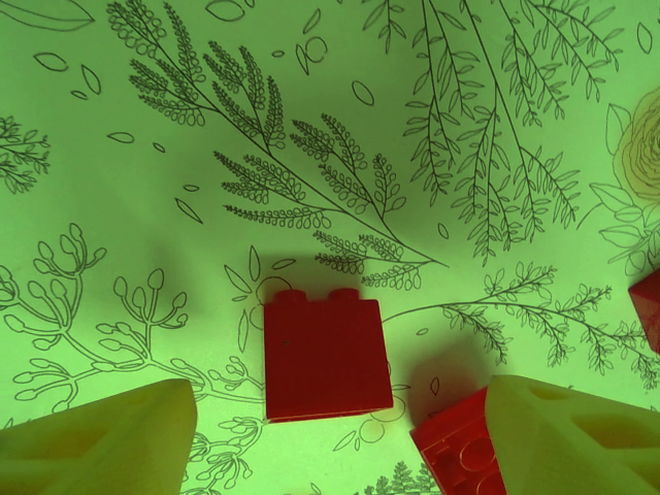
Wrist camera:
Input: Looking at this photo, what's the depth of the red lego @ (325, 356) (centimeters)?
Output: roughly 10.3 centimeters
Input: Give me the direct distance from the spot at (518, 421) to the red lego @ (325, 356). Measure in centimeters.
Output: roughly 4.6 centimeters
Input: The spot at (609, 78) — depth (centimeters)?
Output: roughly 12.2 centimeters
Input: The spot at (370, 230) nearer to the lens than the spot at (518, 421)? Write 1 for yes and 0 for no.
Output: 0
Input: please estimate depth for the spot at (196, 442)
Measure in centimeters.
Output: roughly 12.6 centimeters
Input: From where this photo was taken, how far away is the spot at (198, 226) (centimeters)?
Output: roughly 10.9 centimeters
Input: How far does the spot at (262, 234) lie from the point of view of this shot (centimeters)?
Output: roughly 11.3 centimeters
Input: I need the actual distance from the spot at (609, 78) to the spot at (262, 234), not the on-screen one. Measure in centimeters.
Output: roughly 11.6 centimeters
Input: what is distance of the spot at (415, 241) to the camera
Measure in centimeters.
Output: roughly 12.3 centimeters
